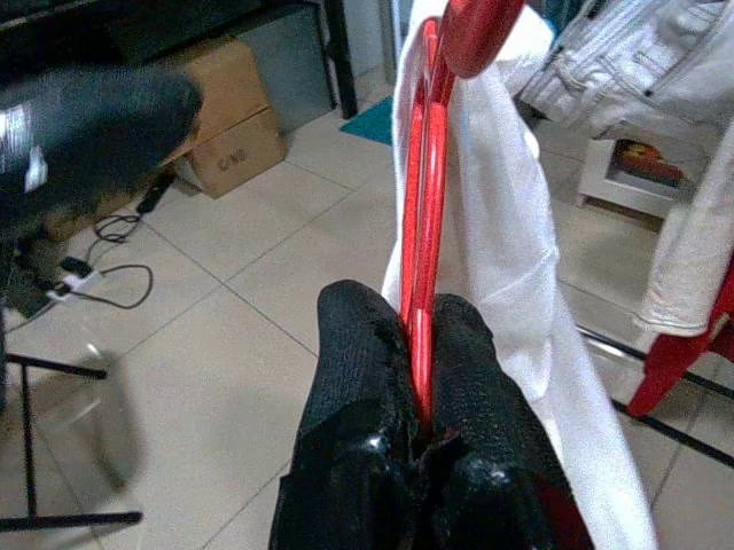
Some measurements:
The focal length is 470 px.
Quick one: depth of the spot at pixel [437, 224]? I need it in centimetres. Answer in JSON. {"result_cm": 7.5}
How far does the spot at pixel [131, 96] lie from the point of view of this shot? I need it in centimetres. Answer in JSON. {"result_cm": 12.1}
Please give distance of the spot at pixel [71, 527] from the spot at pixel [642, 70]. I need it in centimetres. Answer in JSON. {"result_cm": 112.4}
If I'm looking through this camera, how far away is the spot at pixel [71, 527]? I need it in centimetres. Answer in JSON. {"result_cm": 83.9}
